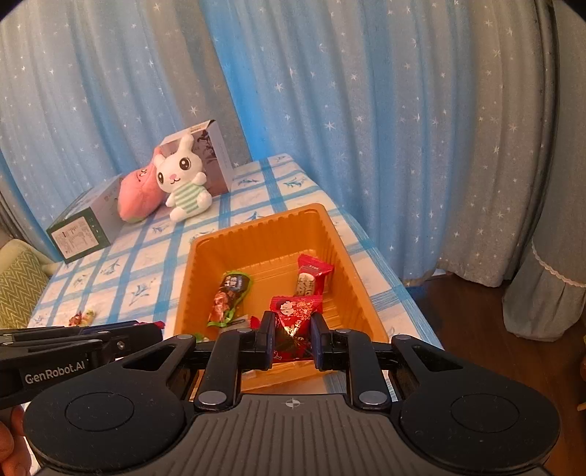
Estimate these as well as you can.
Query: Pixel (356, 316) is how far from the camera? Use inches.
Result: 10.7 inches
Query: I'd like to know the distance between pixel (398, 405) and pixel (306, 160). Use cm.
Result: 88.2 centimetres
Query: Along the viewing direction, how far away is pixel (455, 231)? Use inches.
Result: 42.0 inches
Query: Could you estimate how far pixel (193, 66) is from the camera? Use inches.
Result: 24.8 inches
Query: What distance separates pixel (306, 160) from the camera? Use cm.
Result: 86.7 centimetres
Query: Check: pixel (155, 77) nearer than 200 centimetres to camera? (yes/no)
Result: yes
